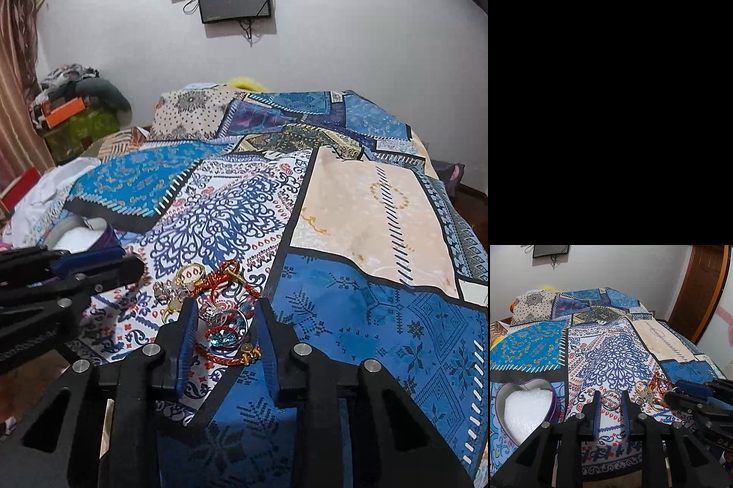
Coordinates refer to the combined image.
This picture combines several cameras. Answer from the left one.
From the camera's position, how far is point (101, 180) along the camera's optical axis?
317mm

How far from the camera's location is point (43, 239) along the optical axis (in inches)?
10.21

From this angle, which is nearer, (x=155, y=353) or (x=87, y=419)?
(x=87, y=419)

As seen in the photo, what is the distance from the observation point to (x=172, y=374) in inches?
2.44

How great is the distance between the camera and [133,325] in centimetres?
12.5

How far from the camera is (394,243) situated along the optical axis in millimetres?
182

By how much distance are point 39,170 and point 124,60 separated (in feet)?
3.415

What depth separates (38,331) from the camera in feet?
0.214

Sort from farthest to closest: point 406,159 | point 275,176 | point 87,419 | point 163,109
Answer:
point 163,109 > point 406,159 > point 275,176 > point 87,419

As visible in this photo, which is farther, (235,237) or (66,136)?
(66,136)

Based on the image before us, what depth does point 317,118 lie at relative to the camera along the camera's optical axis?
1.882 feet

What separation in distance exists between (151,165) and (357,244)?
0.330 metres

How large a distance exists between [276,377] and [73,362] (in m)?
0.112

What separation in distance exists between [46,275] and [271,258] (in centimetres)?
16.1

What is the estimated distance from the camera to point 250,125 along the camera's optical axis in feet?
1.913

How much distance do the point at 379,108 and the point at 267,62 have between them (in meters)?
0.869

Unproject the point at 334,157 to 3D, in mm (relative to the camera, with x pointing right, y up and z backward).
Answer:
(123, 116, -285)

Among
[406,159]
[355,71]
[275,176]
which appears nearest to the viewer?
[275,176]

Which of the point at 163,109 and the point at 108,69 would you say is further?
the point at 108,69

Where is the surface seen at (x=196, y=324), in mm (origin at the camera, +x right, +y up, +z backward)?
(-23, -39, -108)

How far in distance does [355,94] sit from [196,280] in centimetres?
81.5

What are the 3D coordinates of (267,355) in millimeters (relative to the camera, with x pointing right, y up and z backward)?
(10, -44, -86)

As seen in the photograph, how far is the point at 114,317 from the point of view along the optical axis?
12.9 cm
